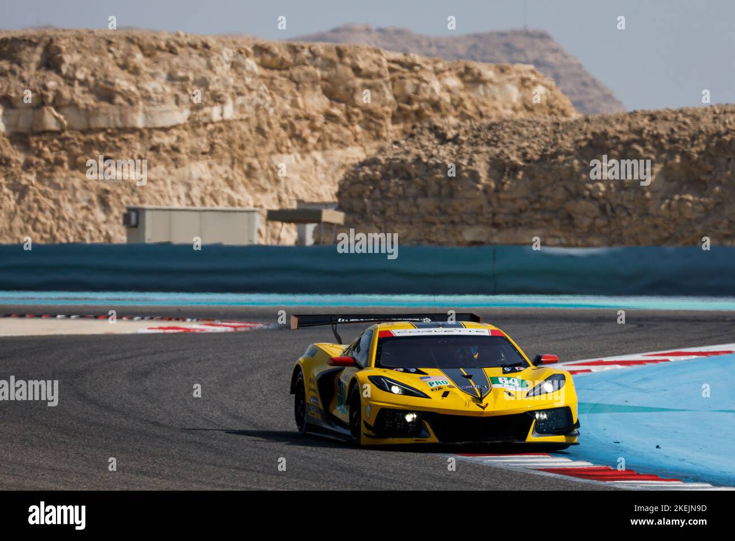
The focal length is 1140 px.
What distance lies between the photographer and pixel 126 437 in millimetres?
9906

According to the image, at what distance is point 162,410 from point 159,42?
6540 cm

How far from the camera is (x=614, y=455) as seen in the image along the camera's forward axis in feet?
30.4

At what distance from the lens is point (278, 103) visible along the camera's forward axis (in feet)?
248

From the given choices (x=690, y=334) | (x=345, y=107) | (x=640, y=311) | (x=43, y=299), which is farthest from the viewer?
(x=345, y=107)

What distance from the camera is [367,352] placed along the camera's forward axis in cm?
1012

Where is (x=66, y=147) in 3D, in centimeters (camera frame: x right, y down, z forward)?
(-1828, -747, 6900)

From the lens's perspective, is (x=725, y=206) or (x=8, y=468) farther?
(x=725, y=206)

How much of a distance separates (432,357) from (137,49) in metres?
67.0

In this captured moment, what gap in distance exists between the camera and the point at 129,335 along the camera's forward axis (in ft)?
68.1

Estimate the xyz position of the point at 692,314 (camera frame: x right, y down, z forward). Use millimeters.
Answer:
(6974, 939, 24359)

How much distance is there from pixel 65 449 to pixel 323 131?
6758 centimetres

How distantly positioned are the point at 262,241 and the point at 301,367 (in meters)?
56.3

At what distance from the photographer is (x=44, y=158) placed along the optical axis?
6850cm

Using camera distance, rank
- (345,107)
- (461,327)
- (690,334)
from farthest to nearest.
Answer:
1. (345,107)
2. (690,334)
3. (461,327)

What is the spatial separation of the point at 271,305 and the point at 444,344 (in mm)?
17929

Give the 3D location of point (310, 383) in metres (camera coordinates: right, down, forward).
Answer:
(-0.54, 1.06, 10.71)

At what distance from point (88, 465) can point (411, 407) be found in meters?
2.54

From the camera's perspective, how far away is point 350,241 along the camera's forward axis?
170 feet

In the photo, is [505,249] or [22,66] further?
[22,66]

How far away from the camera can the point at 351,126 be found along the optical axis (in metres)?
76.9

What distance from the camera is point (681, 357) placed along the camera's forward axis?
1666cm

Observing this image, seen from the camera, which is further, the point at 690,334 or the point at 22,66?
the point at 22,66
